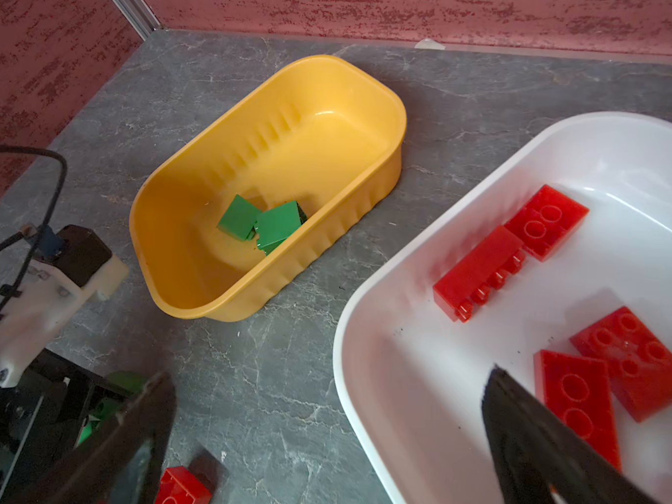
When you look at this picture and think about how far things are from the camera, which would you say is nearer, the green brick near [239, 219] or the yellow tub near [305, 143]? the green brick
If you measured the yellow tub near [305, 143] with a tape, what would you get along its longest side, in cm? 24.3 centimeters
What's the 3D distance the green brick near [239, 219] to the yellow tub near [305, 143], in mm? 110 millimeters
